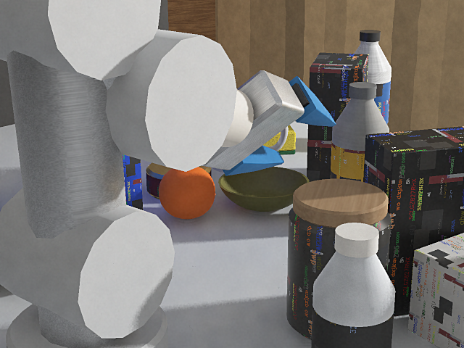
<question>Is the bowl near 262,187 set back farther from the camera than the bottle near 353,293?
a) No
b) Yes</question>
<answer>b</answer>
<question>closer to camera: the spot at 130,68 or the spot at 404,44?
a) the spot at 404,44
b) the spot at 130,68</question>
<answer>b</answer>
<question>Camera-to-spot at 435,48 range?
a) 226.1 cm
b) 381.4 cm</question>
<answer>b</answer>
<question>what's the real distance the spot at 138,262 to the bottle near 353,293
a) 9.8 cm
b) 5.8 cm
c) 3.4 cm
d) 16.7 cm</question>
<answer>d</answer>
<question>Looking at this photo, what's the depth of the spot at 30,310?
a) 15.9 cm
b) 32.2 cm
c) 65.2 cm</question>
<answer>c</answer>
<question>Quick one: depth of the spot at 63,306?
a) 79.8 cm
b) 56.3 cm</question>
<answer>b</answer>
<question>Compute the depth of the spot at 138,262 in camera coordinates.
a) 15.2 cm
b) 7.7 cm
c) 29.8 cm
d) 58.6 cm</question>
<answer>d</answer>
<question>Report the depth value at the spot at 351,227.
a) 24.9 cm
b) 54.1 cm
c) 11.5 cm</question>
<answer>b</answer>
